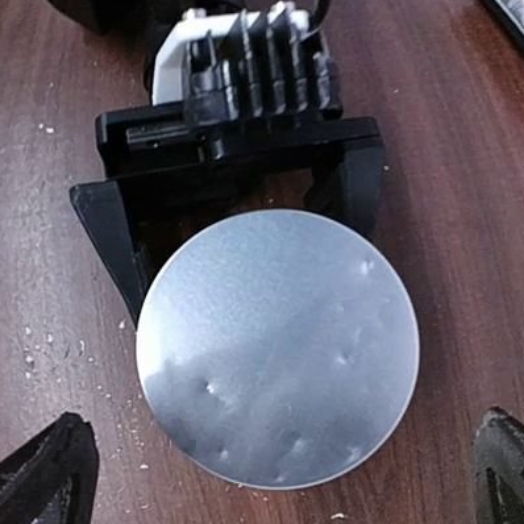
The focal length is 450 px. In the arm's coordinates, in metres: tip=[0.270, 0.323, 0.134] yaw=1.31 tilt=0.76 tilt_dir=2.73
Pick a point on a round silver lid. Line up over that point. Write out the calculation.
Round silver lid: at (277, 346)
Spot straight below the gripper: (272, 429)
Offset right in the picture ~ 0.002 m
Offset up in the picture ~ 0.024 m
Picture right, in the arm's axes = (cos(yaw), sin(yaw)) = (cos(1.31), sin(1.31)) = (0.258, 0.966)
Picture up, in the arm's axes = (-sin(yaw), cos(yaw)) = (-0.966, 0.258)
Move = offset right * picture right + offset up * picture up = 0.002 * (0.258, 0.966) + 0.024 * (-0.966, 0.258) = (-0.023, 0.008) m
Target = tip + move = (0.270, 0.323) + (-0.023, 0.008) = (0.247, 0.331) m
Distance to move = sqrt((-0.023)**2 + 0.008**2) = 0.024 m
Already lined up (within 0.02 m)? 0.024 >= 0.02, so no
